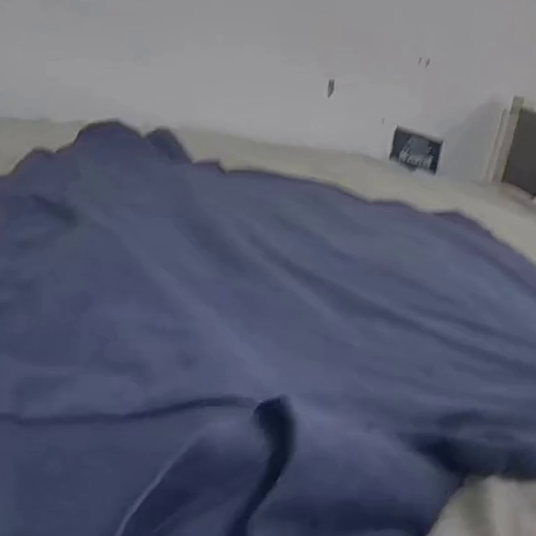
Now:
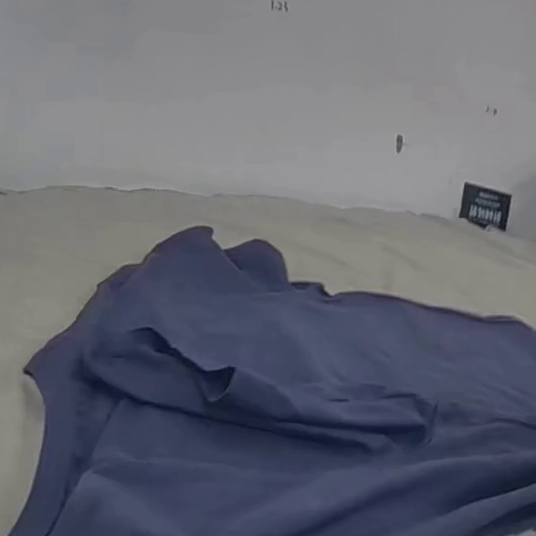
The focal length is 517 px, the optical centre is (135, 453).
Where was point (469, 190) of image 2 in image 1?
[400, 135]
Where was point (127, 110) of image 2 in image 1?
[63, 48]
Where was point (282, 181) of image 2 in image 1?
[214, 119]
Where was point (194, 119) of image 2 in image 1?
[129, 57]
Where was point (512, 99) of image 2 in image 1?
[445, 51]
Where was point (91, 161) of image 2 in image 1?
[25, 96]
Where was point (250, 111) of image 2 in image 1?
[184, 51]
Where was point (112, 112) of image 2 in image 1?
[48, 49]
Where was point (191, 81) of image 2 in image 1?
[127, 21]
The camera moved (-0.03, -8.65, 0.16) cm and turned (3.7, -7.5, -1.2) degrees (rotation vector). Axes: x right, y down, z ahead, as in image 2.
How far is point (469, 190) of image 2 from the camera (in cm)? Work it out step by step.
Match in image 1: (400, 135)
Lens distortion: too large to triangulate
Depth ≈ 106.7 cm
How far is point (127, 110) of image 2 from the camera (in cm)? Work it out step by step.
Match in image 1: (63, 48)
Lens distortion: too large to triangulate
Depth ≈ 97.5 cm
